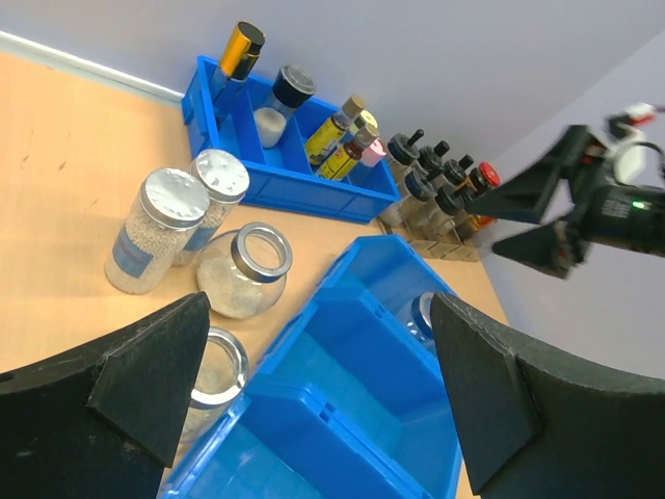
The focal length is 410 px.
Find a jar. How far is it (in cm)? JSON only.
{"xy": [245, 262], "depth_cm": 41.7}
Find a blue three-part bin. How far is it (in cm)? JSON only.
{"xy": [343, 415], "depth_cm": 38.5}
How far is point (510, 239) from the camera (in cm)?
46.4
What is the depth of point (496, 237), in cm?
97.1
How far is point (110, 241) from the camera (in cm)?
44.9
